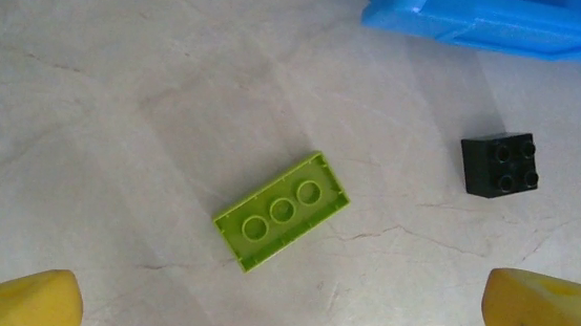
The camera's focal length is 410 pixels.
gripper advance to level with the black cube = 124 mm
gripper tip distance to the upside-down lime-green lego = 113 mm
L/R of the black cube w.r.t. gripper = right
